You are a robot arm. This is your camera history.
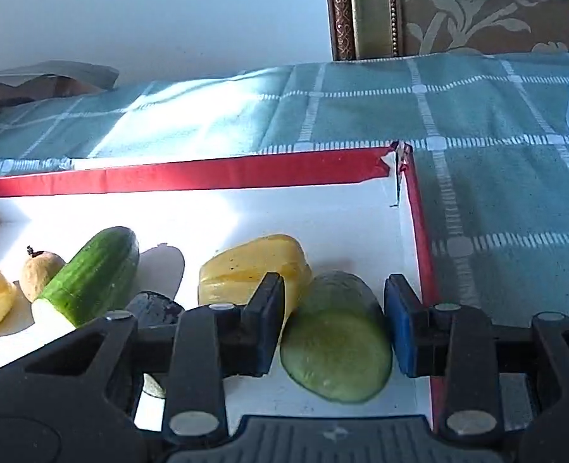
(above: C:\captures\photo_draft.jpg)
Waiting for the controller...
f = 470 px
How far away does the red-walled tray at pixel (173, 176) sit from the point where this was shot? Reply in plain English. Roughly 27.1 centimeters.
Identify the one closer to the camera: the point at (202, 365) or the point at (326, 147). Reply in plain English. The point at (202, 365) sits closer.
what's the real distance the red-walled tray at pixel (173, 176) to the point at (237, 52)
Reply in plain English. 38.9 centimeters
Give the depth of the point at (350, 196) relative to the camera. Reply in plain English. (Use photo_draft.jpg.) Approximately 25.4 centimeters.
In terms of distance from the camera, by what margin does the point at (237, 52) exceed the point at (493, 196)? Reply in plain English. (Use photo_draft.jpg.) Roughly 35.0 centimeters.
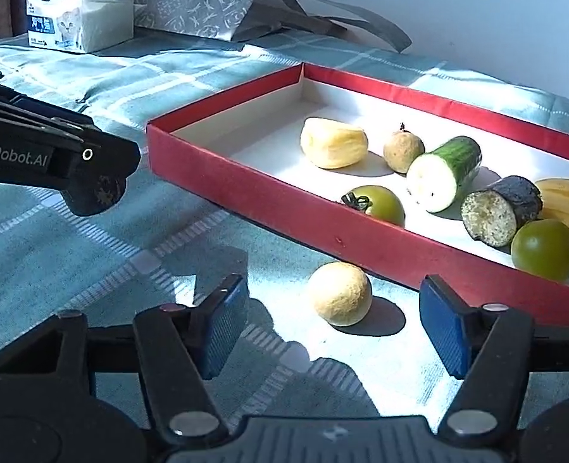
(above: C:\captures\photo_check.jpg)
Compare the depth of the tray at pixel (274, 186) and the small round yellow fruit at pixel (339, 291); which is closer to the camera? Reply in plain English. The small round yellow fruit is in front.
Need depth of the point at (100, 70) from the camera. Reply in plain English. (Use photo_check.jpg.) Maybe 46.5 centimeters.
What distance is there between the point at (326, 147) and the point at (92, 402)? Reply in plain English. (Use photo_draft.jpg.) Estimated: 27.5 centimeters.
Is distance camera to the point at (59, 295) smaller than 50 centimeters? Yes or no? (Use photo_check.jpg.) yes
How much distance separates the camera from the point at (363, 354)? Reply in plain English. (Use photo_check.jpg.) I'd estimate 19.0 centimeters.
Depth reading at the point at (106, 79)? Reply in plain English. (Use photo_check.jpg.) It's 43.3 centimeters away.
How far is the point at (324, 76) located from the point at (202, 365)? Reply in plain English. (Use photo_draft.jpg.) 40.7 centimeters
